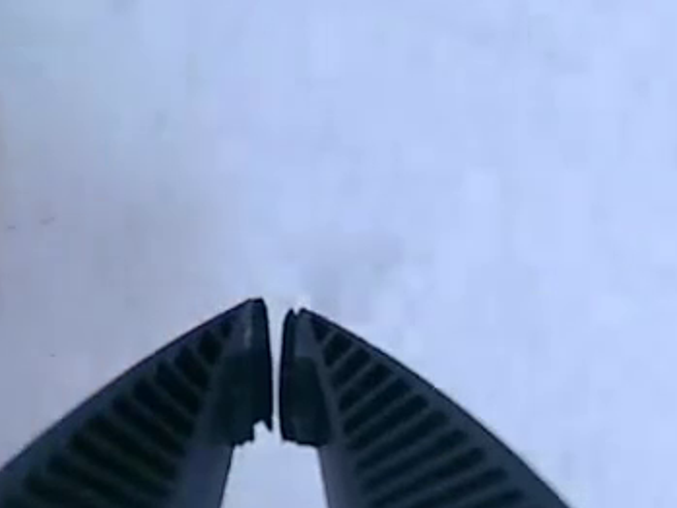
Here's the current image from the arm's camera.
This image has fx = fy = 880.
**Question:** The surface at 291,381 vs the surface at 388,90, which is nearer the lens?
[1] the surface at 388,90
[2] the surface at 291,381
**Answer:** 2

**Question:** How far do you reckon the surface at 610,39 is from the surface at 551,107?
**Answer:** 2.1 cm

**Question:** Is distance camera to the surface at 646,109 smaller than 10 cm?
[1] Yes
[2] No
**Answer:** 2

